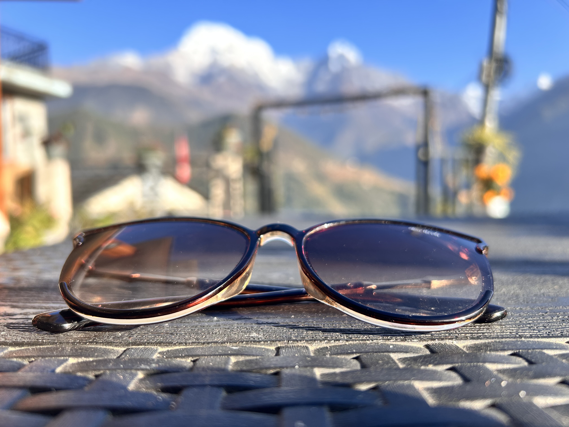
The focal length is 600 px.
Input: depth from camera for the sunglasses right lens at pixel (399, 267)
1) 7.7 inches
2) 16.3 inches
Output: 1
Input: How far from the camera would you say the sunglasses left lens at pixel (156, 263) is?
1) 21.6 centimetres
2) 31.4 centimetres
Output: 1
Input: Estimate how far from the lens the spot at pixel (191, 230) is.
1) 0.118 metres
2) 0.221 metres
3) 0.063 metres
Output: 2
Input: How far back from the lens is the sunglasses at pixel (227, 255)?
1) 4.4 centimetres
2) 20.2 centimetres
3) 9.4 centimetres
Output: 2
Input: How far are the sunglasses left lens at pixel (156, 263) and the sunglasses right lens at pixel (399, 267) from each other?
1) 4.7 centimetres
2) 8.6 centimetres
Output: 2
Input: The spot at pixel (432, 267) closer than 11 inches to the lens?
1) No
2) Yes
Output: 2
